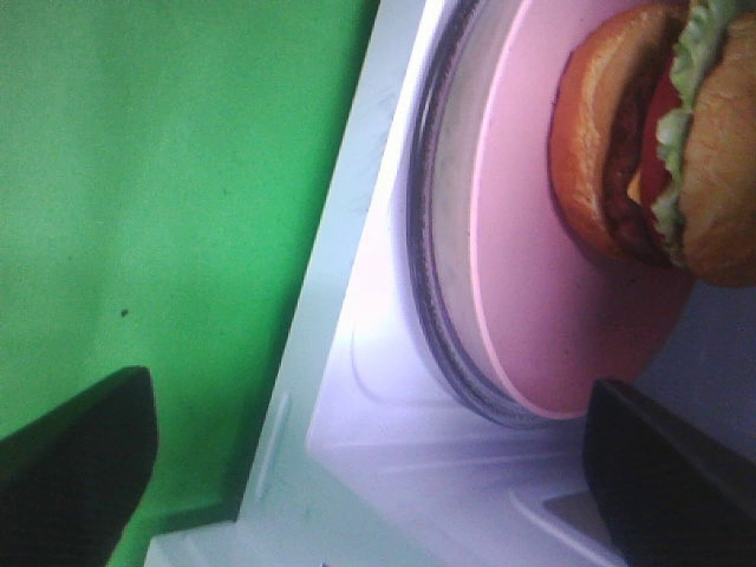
<question>Could you estimate how far the pink plate @ (533, 260) is from the fingertips of the gripper (millimetres)?</question>
<answer>The fingertips are 149mm from the pink plate @ (533, 260).</answer>
<question>Tell me the distance between the camera and the burger @ (662, 142). (Unit: millimetres)</question>
<answer>Around 201mm.</answer>
<question>Compute the x-y correction (gripper frame, no approach) needed to point the gripper at the burger @ (662, 142). (Unit: millimetres)</question>
<answer>About 97mm right and 38mm up.</answer>
